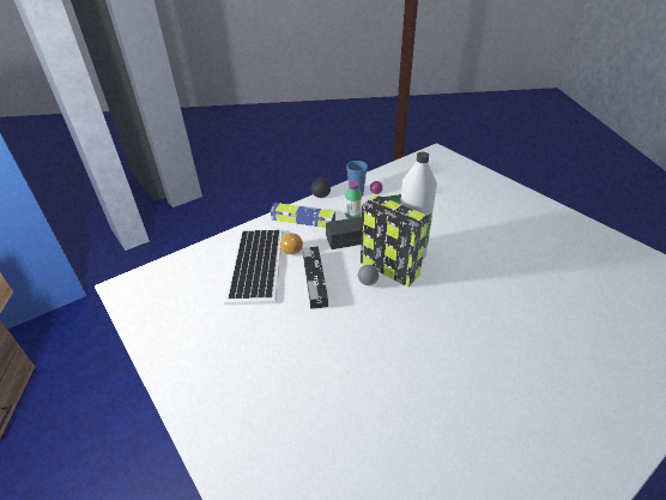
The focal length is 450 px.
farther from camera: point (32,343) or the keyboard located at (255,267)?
point (32,343)
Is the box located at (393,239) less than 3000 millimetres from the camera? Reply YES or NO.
YES
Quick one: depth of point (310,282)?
1165 millimetres
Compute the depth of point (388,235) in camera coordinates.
1139 millimetres
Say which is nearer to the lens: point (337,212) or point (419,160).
point (419,160)
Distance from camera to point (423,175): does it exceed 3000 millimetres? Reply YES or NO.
NO
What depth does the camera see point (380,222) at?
1134 millimetres
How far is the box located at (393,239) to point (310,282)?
239 millimetres
